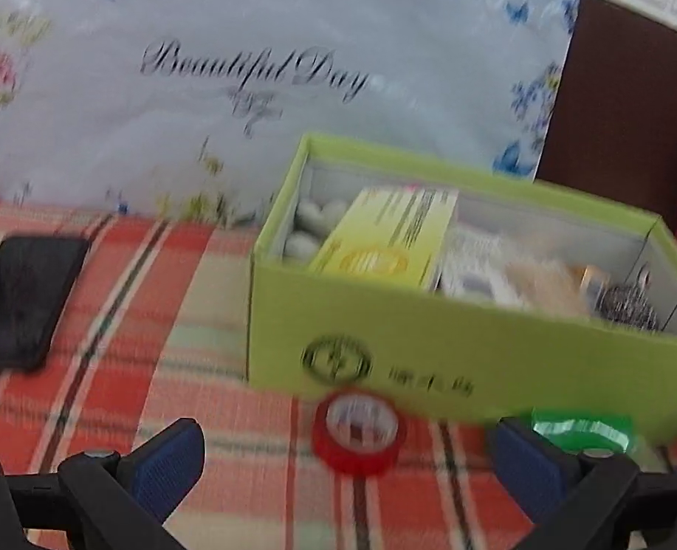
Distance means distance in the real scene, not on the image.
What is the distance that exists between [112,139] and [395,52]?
235 mm

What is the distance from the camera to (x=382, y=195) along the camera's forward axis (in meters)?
0.36

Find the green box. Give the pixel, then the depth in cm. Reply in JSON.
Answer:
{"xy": [472, 360], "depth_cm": 26.7}

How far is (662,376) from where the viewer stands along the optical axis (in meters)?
0.26

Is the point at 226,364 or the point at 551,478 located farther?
the point at 226,364

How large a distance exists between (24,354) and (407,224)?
0.23 metres

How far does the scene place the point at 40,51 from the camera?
0.36m

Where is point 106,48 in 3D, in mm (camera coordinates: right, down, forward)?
(-179, -176, 372)

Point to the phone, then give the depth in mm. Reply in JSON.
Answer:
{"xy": [10, 300], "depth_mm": 308}

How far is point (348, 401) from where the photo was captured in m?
0.28

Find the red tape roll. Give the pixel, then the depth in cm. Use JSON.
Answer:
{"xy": [358, 430], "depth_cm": 26.1}

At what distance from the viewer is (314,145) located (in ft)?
1.24

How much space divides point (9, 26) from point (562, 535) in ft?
1.55

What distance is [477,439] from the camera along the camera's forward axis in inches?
11.38

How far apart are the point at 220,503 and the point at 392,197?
21.6 centimetres

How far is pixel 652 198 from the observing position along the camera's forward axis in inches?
17.89

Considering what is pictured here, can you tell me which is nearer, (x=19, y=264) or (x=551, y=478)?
(x=551, y=478)

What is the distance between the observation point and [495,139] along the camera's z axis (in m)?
0.42

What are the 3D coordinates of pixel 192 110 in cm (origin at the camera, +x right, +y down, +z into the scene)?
(-11.4, -12.9, 40.6)

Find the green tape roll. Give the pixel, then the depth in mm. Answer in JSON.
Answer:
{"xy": [579, 428], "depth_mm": 238}

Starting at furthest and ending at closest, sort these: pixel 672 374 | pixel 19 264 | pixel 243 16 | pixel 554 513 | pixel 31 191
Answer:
pixel 31 191, pixel 243 16, pixel 19 264, pixel 672 374, pixel 554 513
